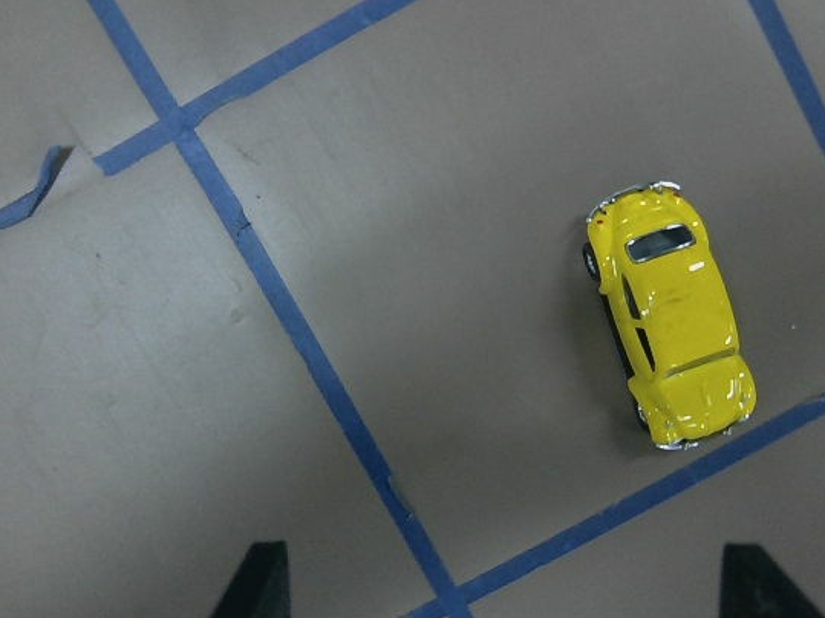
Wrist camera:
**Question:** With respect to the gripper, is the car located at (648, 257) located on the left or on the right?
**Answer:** right

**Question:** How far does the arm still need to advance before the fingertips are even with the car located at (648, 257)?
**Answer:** about 121 mm

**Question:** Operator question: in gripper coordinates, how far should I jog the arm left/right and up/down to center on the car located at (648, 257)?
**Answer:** right 65 mm, up 63 mm

